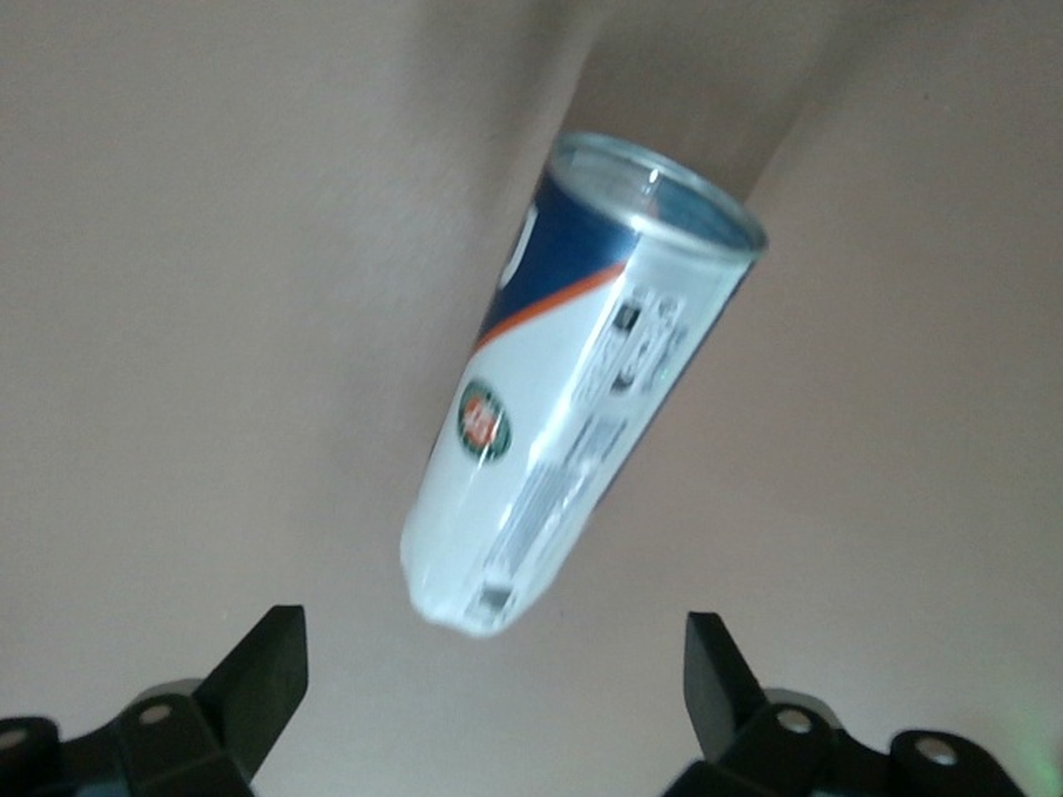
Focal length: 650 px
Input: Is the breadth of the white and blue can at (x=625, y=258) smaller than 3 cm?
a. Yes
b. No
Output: b. No
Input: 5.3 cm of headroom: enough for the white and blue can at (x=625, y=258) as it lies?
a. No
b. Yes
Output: a. No
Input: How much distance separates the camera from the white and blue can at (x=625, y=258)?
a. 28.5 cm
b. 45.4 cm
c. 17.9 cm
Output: c. 17.9 cm
